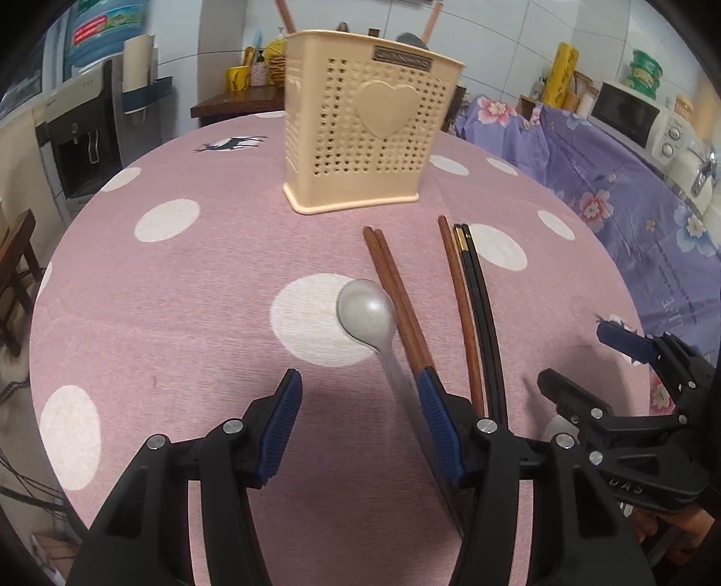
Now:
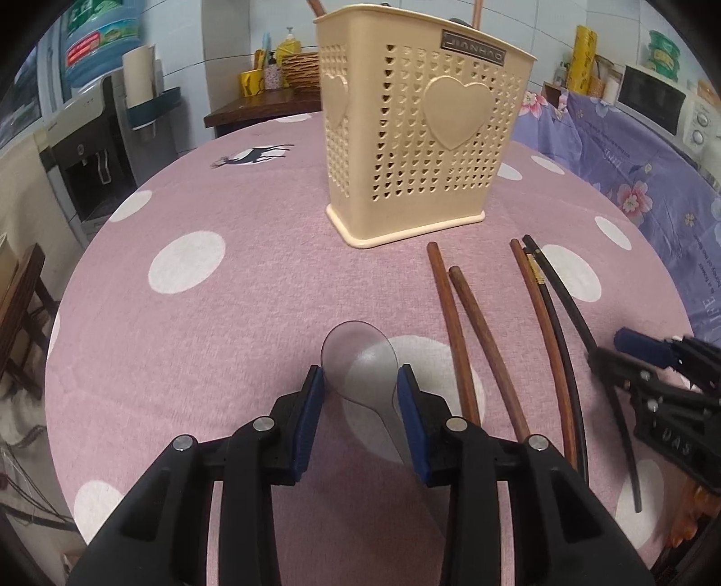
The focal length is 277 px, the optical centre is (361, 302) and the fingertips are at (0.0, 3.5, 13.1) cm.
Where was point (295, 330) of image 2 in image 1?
[244, 266]
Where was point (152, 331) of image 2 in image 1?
[134, 268]
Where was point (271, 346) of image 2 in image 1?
[225, 276]
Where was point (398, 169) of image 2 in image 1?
[335, 152]
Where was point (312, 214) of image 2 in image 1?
[271, 190]
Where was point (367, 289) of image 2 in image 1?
[304, 242]
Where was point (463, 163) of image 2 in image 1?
[394, 150]
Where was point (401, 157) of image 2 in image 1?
[338, 143]
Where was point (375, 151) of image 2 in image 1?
[316, 137]
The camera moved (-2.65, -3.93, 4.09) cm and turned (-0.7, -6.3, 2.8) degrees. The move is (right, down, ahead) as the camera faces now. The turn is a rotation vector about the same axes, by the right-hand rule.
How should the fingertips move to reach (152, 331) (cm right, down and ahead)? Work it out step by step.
Same point in image 1: (134, 268)
Lens distortion: too large to triangulate
Depth: about 13.9 cm
Right of the camera: about -13.3 cm
Down from the camera: about 1.8 cm
Offset = (right, down, depth) - fingertips = (-13.3, 1.8, 13.9) - (0.0, 3.5, 13.1) = (-13.3, -1.7, 0.8) cm
Between the fingers? no
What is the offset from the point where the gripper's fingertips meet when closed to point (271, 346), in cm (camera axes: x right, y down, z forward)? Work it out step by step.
Same point in image 1: (225, 276)
Lens distortion: too large to triangulate
Depth: about 13.9 cm
Right of the camera: about -4.7 cm
Down from the camera: about 2.3 cm
Offset = (right, down, depth) - fingertips = (-4.7, 2.3, 13.9) - (0.0, 3.5, 13.1) = (-4.7, -1.2, 0.8) cm
Between the fingers? maybe
